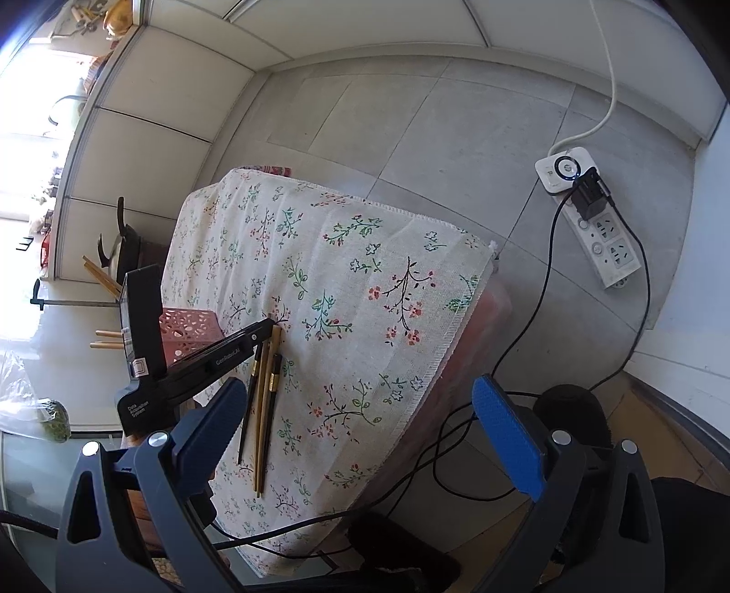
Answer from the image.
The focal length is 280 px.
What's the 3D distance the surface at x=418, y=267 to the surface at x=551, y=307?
A string stretched from the surface at x=418, y=267 to the surface at x=551, y=307 would measure 28.6 centimeters.
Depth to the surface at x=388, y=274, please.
The surface at x=388, y=274 appears at a camera distance of 20.3 centimeters.
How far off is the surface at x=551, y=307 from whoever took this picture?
The surface at x=551, y=307 appears at a camera distance of 34.4 centimeters.
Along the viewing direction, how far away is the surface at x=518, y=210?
The distance between the camera and the surface at x=518, y=210 comes out to 38.0 centimeters.
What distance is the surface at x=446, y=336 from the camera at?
The distance between the lens and the surface at x=446, y=336 is 17.4 centimeters.
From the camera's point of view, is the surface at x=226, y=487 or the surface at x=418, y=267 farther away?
From the camera's viewpoint, the farther of the surface at x=418, y=267 and the surface at x=226, y=487 is the surface at x=226, y=487.
